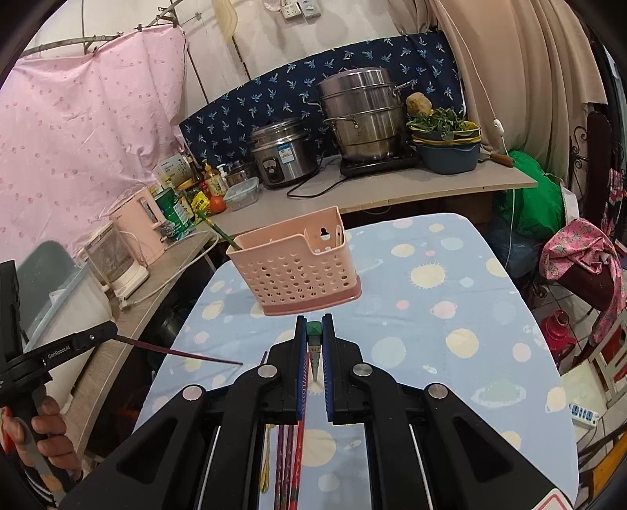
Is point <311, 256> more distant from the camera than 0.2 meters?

Yes

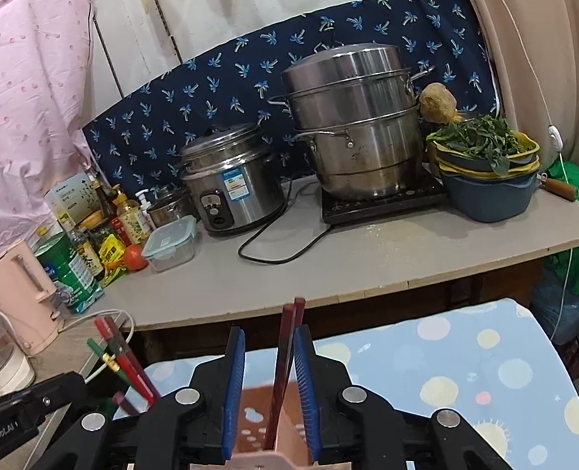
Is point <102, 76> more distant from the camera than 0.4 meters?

Yes

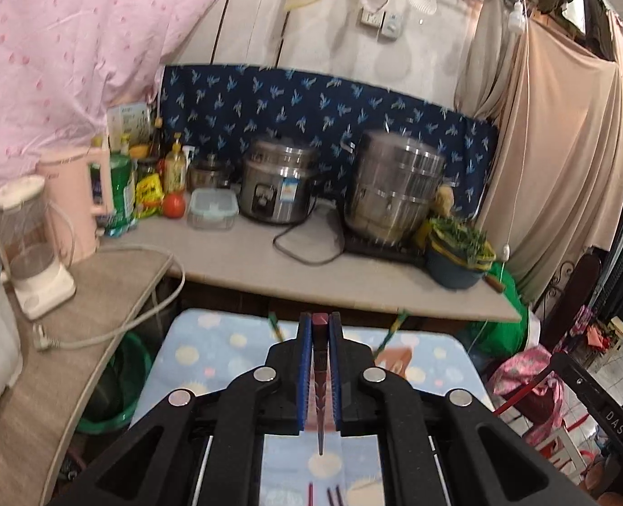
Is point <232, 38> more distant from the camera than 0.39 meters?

Yes

